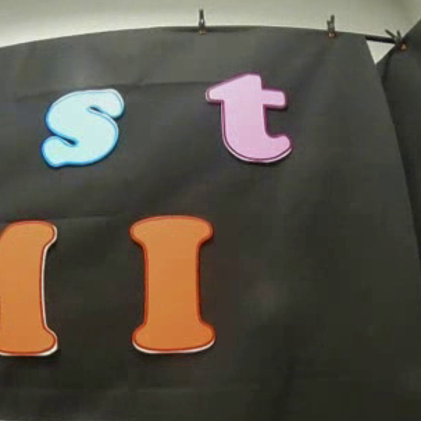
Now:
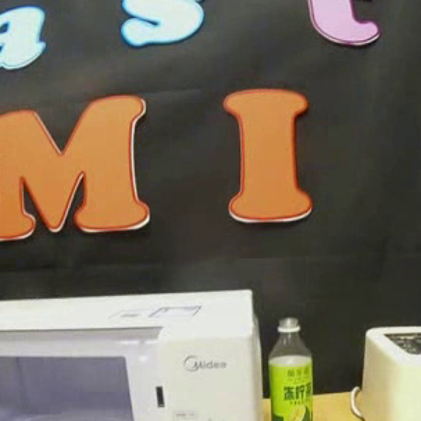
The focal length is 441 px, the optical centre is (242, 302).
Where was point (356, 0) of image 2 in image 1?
[270, 111]
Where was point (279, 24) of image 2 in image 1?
[191, 142]
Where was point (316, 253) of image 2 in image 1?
[219, 383]
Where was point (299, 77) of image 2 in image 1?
[208, 199]
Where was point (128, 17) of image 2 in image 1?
[49, 134]
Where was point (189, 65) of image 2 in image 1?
[101, 190]
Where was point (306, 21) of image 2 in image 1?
[218, 138]
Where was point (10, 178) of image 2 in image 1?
out of view
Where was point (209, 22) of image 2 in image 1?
[123, 142]
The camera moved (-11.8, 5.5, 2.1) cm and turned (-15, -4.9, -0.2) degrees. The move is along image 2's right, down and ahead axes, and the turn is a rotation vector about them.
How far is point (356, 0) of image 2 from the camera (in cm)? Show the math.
Same point in image 1: (270, 111)
Lens distortion: too large to triangulate
Estimated depth ≈ 75.6 cm
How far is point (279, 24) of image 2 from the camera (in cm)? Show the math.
Same point in image 1: (191, 142)
Lens distortion: too large to triangulate
Estimated depth ≈ 76.4 cm
